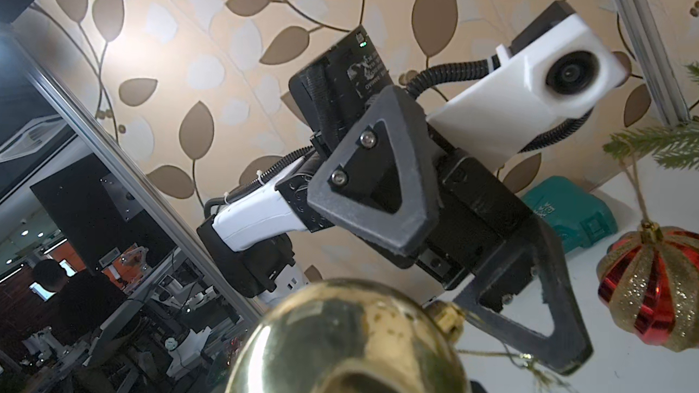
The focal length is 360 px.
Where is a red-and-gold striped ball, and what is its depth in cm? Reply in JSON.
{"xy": [671, 289], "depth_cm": 22.7}
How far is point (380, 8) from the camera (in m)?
0.73
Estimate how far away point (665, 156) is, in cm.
21.7
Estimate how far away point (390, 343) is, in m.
0.08
